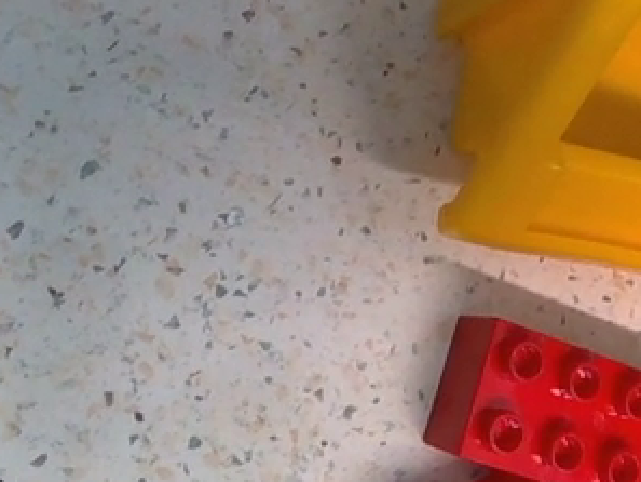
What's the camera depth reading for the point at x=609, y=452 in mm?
188 mm.
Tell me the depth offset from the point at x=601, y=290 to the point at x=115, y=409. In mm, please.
Just about -37 mm.
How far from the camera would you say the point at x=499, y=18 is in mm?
Approximately 175 mm.
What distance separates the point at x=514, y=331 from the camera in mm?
Its depth is about 185 mm.
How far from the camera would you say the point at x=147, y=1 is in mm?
185 mm from the camera.
